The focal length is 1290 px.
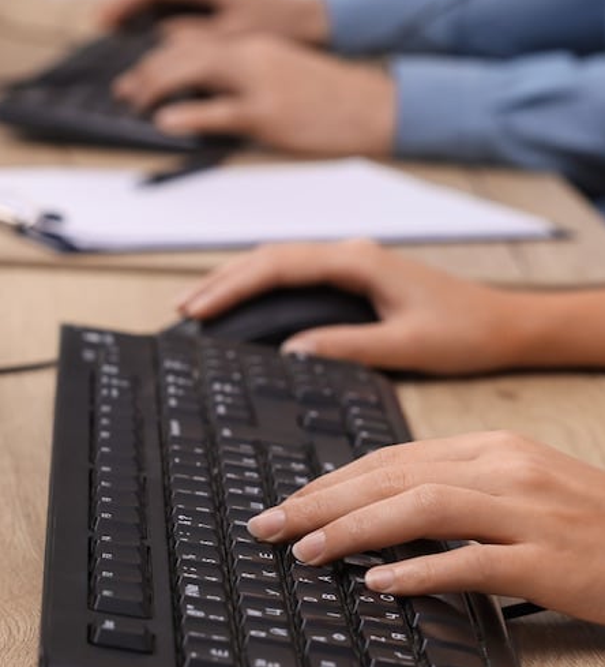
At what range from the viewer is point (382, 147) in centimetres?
116

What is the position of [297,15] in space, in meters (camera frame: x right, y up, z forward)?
(-0.01, 0.37, 1.51)

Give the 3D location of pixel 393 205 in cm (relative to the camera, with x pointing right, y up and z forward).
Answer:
(7, 10, 102)

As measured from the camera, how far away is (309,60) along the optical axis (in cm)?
118

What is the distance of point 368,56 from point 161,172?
0.58 meters

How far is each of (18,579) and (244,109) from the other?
65cm

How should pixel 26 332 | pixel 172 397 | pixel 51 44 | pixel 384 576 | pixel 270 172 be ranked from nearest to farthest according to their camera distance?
pixel 384 576
pixel 172 397
pixel 26 332
pixel 270 172
pixel 51 44

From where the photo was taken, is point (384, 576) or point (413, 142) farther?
point (413, 142)

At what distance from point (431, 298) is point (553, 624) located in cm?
27

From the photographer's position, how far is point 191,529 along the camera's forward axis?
21.5 inches

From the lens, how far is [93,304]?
2.74 feet

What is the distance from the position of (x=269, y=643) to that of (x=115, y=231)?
490mm

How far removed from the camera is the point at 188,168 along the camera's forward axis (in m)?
1.05

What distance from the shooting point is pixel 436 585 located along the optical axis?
0.52 meters

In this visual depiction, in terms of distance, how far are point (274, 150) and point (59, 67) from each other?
9.1 inches

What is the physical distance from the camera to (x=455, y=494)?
54 centimetres

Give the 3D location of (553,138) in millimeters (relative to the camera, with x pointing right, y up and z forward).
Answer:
(225, 175, 1160)

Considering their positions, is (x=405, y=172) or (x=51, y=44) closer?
(x=405, y=172)

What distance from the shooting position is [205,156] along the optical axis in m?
1.09

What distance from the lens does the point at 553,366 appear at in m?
0.83

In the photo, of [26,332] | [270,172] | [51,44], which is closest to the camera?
[26,332]

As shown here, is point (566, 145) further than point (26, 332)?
Yes

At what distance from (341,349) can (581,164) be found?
490mm
